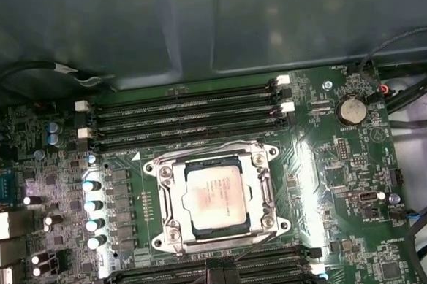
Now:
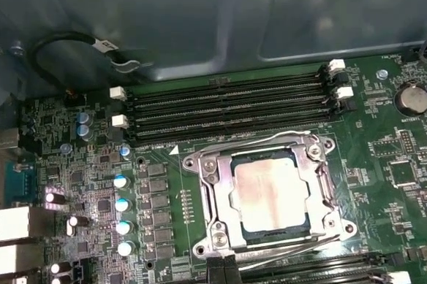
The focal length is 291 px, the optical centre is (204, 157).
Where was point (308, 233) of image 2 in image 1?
[248, 231]
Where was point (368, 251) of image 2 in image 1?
[298, 244]
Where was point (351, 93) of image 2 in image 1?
[292, 109]
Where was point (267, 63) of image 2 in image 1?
[222, 75]
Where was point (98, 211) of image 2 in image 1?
[70, 210]
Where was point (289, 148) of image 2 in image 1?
[237, 156]
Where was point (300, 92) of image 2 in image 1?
[250, 103]
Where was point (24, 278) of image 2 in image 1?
[9, 268]
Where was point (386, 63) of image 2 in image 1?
[332, 75]
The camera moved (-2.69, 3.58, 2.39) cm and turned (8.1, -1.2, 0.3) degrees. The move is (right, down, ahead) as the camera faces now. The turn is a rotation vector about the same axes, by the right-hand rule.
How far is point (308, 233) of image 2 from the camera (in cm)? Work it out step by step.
In image 1: (248, 231)
Lens distortion: small
Without the rotation = (248, 231) rotated by (-8.1, 1.2, -0.3) degrees = (257, 277)
Parallax in x = 257 − 308 = -51 px
Pixels from centre = 257 − 204 = 53 px
Depth = (focal length × move right − pixels from centre × move ahead) / parallax = (291 × (-2.69) − 53 × 2.39) / (-51) = (-782.79 − 126.67) / (-51) = -909.46 / (-51) = 17.8 cm
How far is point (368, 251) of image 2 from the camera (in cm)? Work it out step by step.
In image 1: (298, 244)
Lens distortion: small
Without the rotation = (298, 244) rotated by (-8.1, 1.2, -0.3) degrees = (311, 291)
Parallax in x = 311 − 368 = -57 px
Pixels from centre = 311 − 204 = 107 px
Depth = (focal length × move right − pixels from centre × move ahead) / parallax = (291 × (-2.69) − 107 × 2.39) / (-57) = (-782.79 − 255.73) / (-57) = -1038.52 / (-57) = 18.2 cm
